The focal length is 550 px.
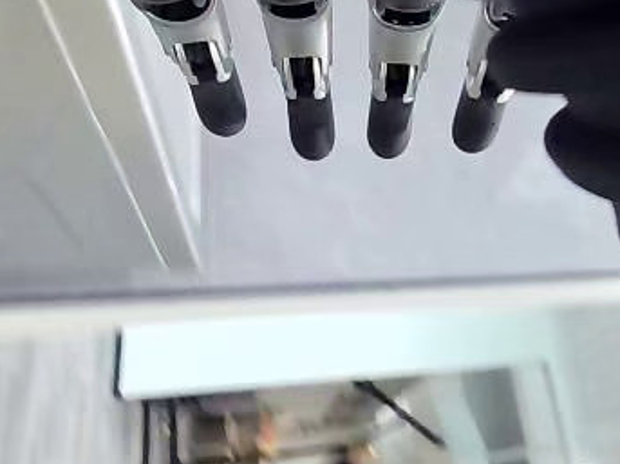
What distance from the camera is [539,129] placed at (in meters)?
0.693

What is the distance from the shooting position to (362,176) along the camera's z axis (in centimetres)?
64.1

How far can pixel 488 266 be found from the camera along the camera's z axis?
59.3 centimetres

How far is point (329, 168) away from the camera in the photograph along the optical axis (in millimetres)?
645

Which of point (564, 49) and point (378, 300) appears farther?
point (378, 300)

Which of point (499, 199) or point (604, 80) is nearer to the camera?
point (604, 80)

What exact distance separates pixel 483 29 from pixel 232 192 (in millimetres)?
510

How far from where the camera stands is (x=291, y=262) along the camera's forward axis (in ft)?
1.915

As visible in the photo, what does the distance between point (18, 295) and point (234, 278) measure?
177 millimetres

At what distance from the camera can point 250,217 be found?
1.996 feet

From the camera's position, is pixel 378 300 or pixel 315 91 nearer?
pixel 315 91

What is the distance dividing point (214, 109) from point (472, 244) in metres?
0.502

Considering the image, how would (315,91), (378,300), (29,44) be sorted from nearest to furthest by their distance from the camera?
(315,91) < (29,44) < (378,300)

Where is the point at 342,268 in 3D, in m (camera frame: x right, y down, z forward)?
(0.035, 0.039, 0.583)

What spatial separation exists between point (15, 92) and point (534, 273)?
0.518m

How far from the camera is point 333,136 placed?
174 mm

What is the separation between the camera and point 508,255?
1.979 ft

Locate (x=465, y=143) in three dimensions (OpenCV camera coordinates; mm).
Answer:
(60, -34, 204)

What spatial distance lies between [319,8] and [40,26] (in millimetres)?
174

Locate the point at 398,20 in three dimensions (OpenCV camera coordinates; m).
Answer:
(0.019, -0.047, 0.118)

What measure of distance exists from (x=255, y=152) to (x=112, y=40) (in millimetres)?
384

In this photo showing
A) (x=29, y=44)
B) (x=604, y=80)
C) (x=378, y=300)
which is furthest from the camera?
(x=378, y=300)

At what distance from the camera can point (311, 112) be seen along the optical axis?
16.1 cm
